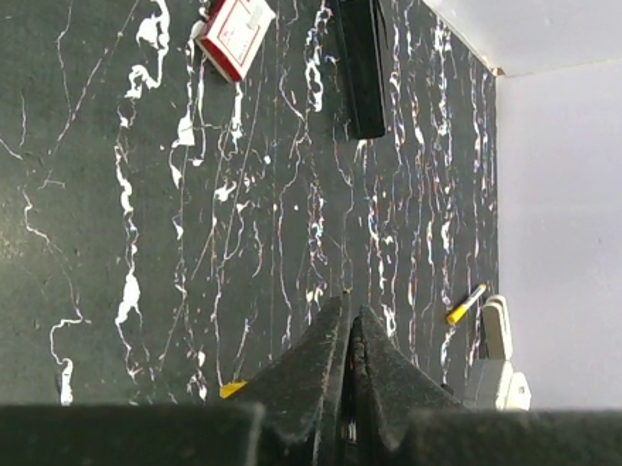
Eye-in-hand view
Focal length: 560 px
How far is the small red-and-white box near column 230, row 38 in front of your fingers, counting only the direction they point (millimetres)? Roughly is fine. Answer: 259
Which way, and how far, should the hand shift sideways to be centered on the small red-and-white box (millimetres)? Roughly is fine. Answer: left 83
